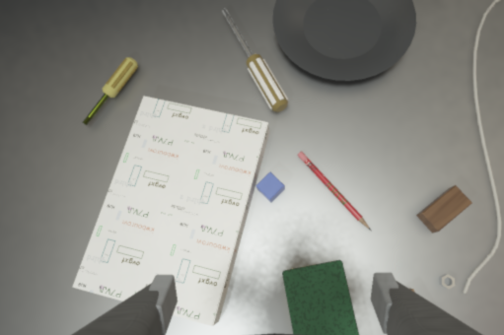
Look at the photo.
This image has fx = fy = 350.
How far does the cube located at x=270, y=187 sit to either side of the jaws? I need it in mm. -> 3 to the left
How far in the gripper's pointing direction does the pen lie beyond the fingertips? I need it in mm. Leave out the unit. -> 245
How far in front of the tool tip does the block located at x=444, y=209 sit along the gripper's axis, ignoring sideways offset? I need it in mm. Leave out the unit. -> 216
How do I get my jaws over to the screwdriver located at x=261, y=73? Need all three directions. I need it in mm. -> 13 to the left, 48 up, 318 forward
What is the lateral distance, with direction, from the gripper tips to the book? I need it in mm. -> 101 to the left
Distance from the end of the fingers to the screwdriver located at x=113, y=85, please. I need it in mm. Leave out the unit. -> 380
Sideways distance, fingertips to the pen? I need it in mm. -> 66 to the right
